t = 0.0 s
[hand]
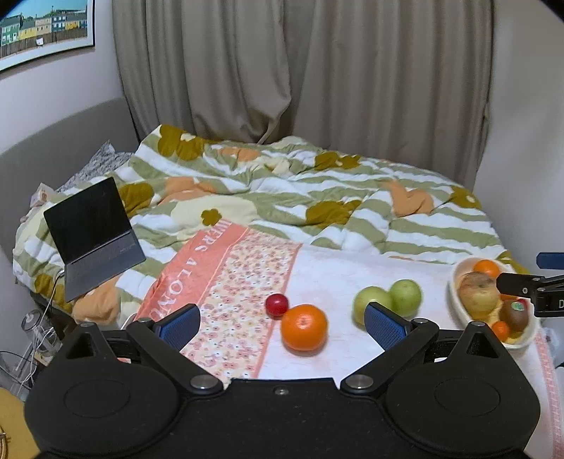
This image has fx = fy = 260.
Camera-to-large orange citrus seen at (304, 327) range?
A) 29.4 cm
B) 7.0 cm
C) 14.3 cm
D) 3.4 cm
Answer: A
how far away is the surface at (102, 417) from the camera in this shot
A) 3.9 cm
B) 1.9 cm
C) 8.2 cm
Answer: A
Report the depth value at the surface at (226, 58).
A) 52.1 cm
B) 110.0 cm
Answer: B
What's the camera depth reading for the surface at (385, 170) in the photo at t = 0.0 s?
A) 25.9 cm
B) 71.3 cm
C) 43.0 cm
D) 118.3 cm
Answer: D
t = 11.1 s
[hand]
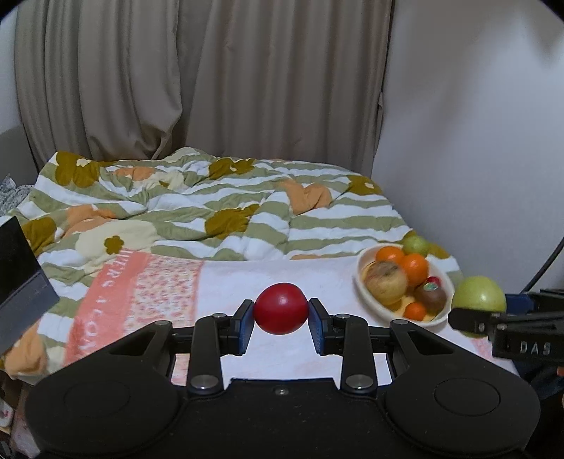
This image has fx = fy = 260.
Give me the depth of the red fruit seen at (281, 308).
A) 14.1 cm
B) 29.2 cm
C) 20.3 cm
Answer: A
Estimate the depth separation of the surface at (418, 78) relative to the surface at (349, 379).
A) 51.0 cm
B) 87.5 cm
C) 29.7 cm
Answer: B
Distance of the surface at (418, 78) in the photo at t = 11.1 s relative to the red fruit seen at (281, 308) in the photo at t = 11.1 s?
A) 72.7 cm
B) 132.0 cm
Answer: B
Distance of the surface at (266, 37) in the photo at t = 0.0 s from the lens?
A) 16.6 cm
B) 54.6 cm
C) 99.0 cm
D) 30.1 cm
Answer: C
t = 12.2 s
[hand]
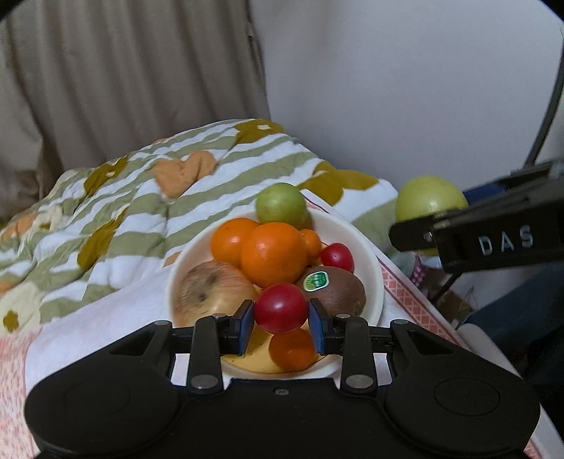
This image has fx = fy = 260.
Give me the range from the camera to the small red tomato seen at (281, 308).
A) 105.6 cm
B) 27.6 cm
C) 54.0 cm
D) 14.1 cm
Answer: D
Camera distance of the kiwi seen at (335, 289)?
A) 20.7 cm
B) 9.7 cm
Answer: A
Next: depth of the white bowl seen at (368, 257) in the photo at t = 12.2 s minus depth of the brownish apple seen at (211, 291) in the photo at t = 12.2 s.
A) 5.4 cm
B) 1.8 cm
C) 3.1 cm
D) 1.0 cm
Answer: A
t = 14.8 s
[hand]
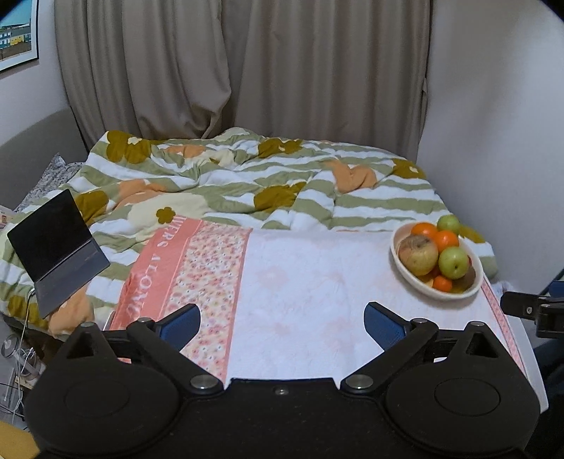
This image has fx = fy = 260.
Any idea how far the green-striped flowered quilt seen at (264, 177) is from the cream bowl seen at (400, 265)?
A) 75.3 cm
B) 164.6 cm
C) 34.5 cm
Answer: A
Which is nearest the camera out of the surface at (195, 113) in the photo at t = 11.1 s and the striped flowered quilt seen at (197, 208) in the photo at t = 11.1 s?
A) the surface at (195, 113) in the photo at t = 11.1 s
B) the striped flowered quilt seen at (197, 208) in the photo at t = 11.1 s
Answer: B
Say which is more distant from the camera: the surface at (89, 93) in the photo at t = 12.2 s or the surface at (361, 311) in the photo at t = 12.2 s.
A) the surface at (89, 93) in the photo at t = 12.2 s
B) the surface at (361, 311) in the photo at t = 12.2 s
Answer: A
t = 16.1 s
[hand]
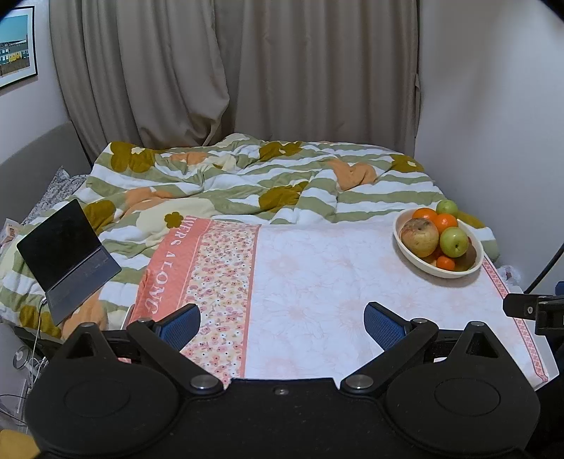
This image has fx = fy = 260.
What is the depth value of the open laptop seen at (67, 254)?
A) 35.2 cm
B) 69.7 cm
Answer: B
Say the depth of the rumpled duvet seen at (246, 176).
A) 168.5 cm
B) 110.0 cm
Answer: B
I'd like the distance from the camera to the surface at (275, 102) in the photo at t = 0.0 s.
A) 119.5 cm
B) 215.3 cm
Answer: A
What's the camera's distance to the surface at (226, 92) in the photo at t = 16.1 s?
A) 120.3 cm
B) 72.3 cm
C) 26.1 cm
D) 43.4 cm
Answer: A
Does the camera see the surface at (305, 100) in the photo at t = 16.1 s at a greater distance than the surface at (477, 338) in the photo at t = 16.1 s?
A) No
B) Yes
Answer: B
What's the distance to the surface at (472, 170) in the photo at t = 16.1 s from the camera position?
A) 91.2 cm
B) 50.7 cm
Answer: A
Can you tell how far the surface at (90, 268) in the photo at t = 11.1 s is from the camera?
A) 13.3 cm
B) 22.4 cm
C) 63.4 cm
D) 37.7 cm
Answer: C
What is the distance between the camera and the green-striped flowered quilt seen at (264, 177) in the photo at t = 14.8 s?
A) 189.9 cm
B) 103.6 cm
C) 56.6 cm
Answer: B
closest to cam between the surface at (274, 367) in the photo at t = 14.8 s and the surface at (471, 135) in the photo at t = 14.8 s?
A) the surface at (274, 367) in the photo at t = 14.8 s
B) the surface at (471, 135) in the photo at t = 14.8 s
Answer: A
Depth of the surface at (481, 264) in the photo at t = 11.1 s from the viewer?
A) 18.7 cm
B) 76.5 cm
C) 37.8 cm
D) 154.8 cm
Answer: B
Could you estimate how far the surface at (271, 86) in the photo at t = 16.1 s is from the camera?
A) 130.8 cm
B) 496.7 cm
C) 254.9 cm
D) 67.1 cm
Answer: A
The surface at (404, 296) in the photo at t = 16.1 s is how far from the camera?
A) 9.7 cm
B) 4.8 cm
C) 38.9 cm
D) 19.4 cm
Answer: C
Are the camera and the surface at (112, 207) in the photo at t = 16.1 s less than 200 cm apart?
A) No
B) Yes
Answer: B
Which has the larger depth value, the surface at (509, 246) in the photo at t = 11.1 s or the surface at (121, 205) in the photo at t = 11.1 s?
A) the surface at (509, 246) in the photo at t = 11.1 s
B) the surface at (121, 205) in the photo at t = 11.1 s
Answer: B
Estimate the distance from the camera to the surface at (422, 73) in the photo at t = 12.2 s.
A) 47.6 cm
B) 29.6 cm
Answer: A
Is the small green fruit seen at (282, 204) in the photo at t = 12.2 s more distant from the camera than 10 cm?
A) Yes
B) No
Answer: A
